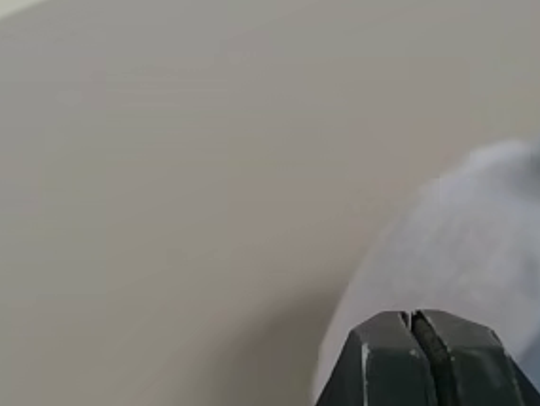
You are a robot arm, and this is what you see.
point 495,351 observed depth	74 millimetres
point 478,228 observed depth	132 millimetres
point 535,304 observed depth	120 millimetres
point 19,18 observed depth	352 millimetres
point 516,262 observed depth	125 millimetres
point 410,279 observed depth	134 millimetres
